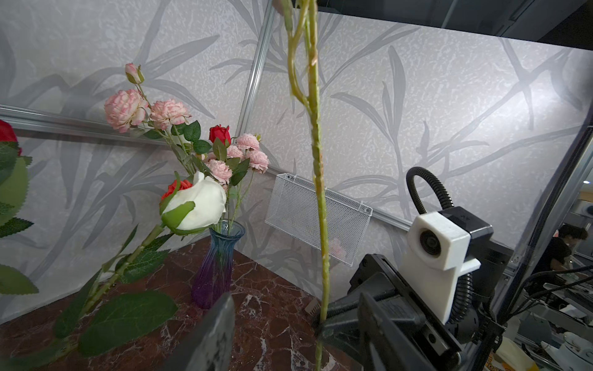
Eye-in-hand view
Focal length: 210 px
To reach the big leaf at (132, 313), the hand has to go left.
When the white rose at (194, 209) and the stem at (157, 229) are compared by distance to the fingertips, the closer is the white rose.
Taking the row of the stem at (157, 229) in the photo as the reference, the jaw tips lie below it.
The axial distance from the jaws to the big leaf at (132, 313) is 34 millimetres.
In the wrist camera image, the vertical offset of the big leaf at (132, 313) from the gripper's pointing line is 56 millimetres down.
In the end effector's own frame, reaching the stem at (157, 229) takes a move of 123 millimetres left, 31 millimetres down and 92 millimetres forward.
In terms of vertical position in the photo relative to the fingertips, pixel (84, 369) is further down.
